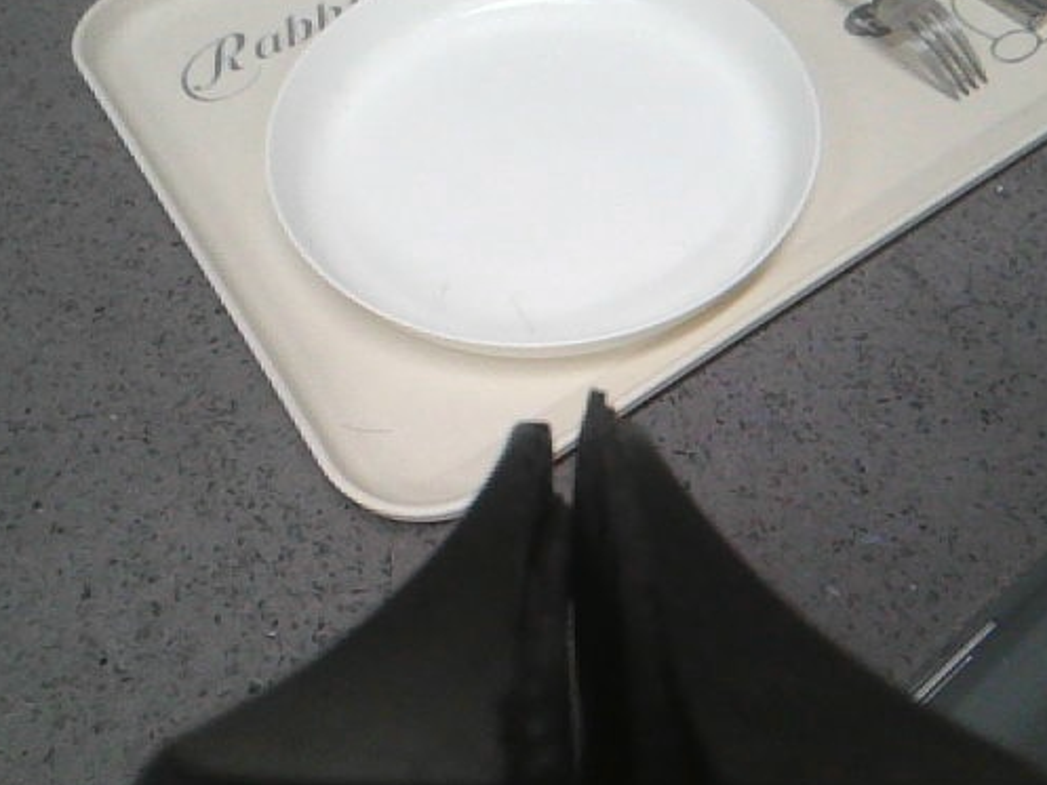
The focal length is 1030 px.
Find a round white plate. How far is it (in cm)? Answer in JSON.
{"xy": [542, 148], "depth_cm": 36.1}
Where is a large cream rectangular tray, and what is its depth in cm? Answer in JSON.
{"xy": [186, 49], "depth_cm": 40.1}
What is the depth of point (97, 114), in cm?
38.5
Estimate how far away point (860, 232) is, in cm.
33.5
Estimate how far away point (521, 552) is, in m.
0.087
